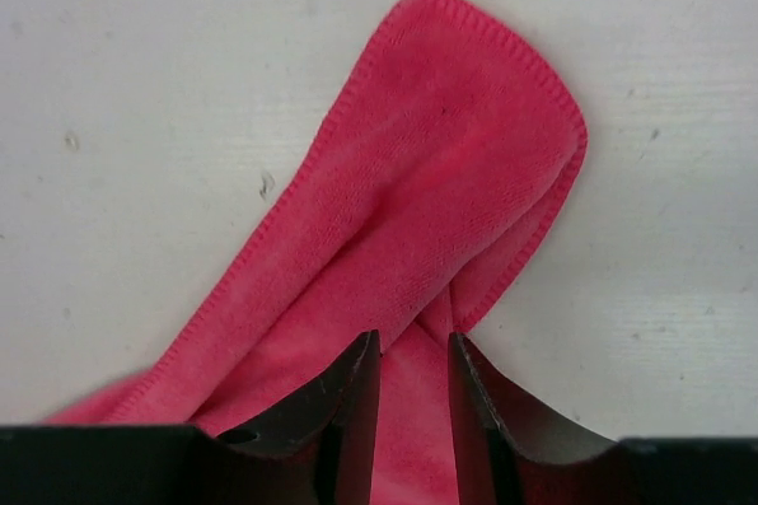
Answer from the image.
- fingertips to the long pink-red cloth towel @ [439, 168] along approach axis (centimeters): 6.2
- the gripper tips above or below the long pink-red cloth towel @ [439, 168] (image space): below
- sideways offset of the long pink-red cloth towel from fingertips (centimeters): right by 0.9
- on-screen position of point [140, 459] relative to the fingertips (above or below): below
